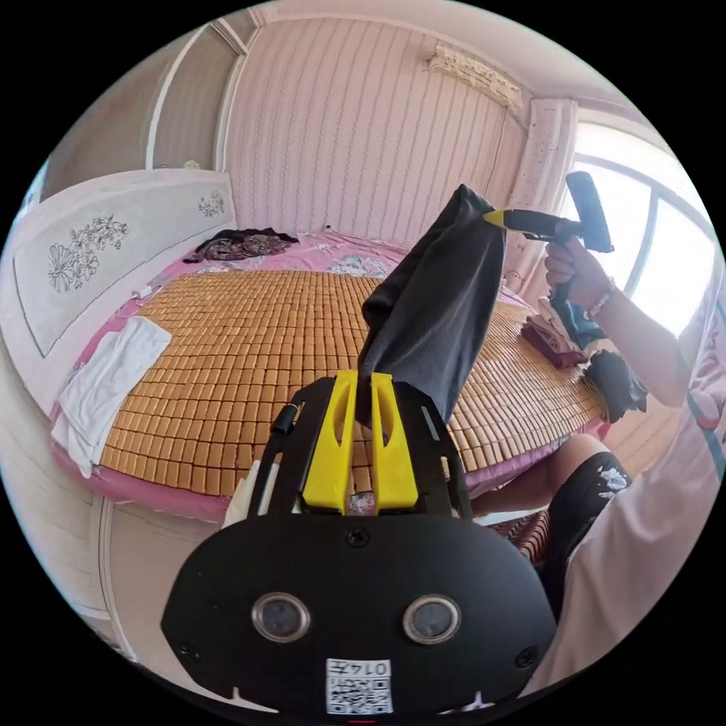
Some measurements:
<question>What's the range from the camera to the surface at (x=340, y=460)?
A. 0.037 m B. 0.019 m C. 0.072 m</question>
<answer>C. 0.072 m</answer>
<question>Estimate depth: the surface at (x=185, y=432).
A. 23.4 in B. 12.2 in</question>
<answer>B. 12.2 in</answer>
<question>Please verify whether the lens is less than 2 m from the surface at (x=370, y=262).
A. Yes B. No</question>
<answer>A. Yes</answer>
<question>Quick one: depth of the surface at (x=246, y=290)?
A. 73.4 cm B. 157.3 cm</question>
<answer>A. 73.4 cm</answer>
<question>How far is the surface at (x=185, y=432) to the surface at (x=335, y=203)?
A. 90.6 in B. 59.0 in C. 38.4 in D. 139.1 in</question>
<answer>A. 90.6 in</answer>
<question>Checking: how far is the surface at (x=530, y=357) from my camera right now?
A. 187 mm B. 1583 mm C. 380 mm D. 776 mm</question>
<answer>D. 776 mm</answer>
